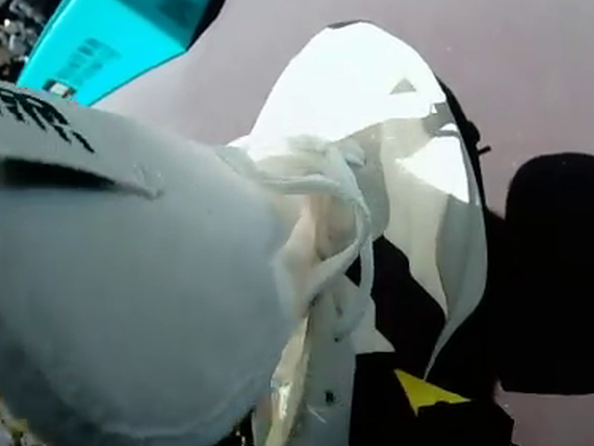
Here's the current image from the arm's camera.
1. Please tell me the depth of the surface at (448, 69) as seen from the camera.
168 millimeters
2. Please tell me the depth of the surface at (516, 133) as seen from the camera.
142 millimeters
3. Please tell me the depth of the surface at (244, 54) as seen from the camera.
263 millimeters
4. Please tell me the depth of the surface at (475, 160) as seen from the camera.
151 millimeters
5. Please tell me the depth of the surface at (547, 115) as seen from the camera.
134 millimeters
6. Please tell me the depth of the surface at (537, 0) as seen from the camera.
142 millimeters
